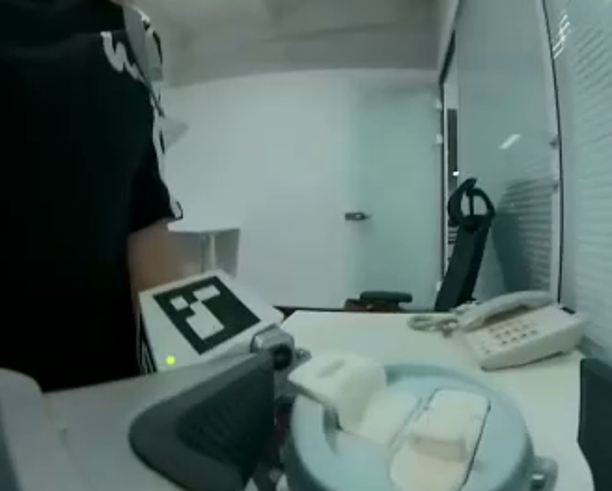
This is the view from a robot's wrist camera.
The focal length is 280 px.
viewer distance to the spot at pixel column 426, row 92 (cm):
223
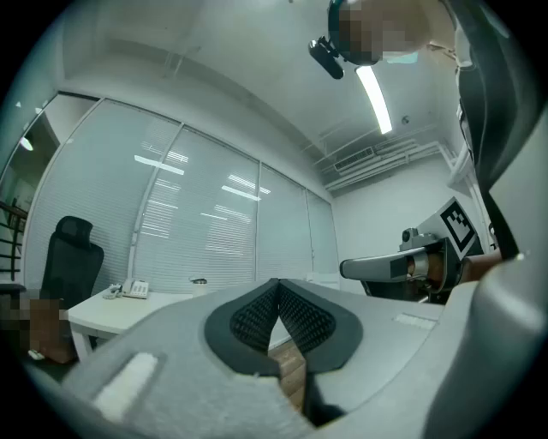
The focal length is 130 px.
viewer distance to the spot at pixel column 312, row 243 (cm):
219
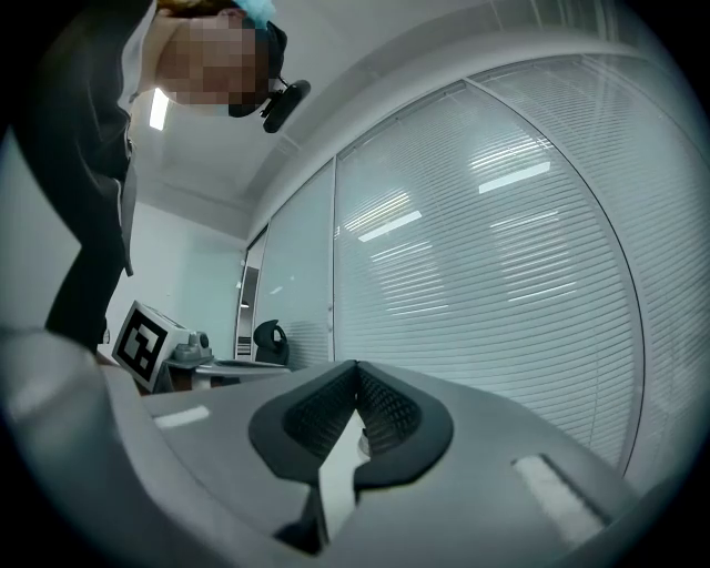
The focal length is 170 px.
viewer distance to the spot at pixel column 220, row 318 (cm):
181
